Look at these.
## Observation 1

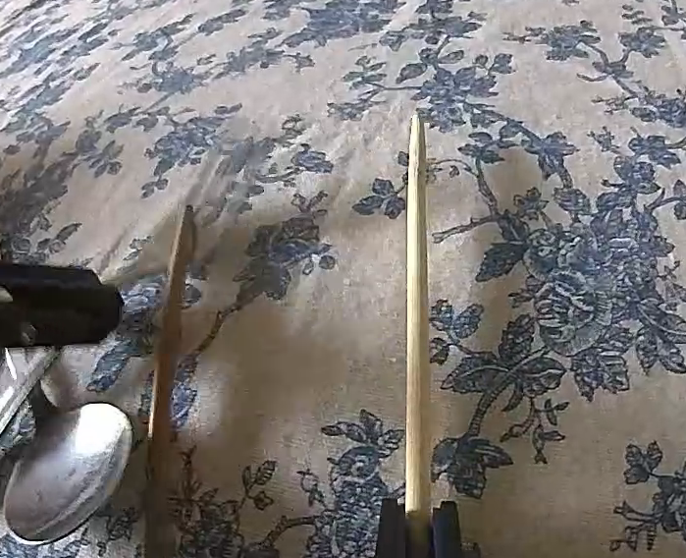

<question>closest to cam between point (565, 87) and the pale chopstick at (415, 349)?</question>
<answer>the pale chopstick at (415, 349)</answer>
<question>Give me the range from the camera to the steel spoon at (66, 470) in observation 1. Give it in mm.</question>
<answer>139mm</answer>
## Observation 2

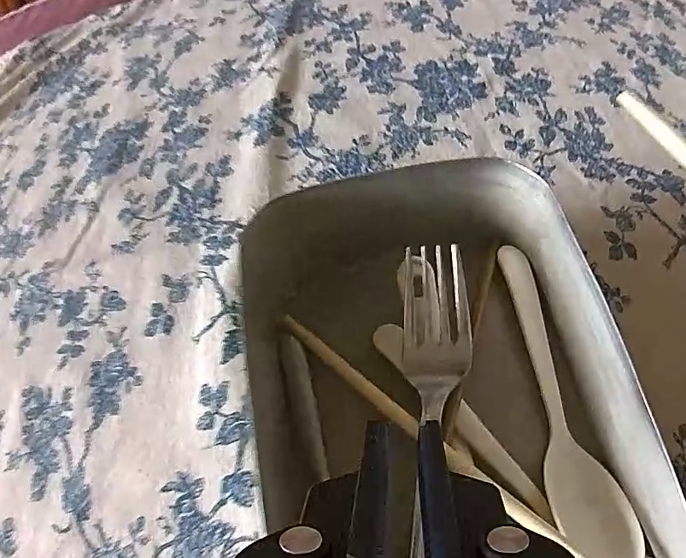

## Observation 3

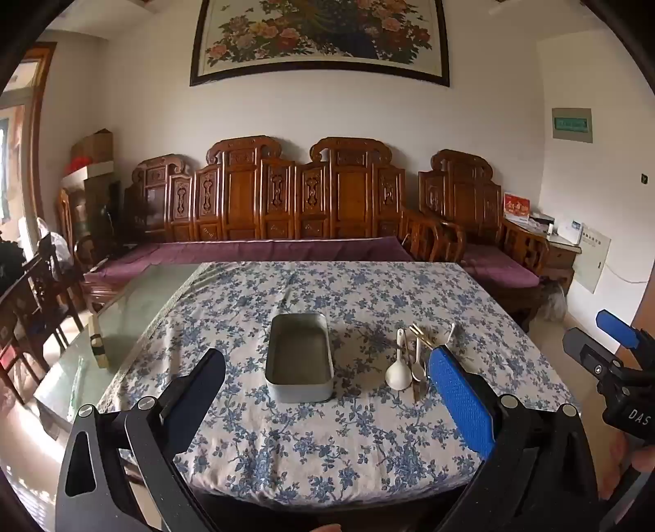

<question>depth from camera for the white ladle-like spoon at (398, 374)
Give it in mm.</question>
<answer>448mm</answer>
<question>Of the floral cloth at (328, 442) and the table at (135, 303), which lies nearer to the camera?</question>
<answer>the floral cloth</answer>
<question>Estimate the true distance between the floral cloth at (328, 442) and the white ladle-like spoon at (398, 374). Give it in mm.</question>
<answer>189mm</answer>
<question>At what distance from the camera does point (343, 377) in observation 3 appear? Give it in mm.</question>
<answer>472mm</answer>
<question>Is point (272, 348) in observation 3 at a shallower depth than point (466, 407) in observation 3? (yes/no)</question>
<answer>no</answer>
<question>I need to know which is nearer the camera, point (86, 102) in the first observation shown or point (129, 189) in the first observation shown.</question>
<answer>point (129, 189) in the first observation shown</answer>
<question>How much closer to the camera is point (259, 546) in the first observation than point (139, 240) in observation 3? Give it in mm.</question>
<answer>1393mm</answer>
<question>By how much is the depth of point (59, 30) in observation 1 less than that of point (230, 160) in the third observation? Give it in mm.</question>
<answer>1038mm</answer>
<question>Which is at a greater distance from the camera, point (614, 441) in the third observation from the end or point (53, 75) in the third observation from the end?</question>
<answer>point (53, 75) in the third observation from the end</answer>
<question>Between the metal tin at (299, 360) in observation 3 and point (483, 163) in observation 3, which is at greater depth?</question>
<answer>point (483, 163) in observation 3</answer>
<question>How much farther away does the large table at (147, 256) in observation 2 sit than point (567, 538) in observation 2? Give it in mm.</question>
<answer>125mm</answer>
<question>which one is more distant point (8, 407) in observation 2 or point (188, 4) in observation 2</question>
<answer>point (188, 4) in observation 2</answer>
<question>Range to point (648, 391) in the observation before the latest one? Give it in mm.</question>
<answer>191mm</answer>
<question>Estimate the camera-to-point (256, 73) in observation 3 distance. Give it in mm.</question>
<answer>1205mm</answer>
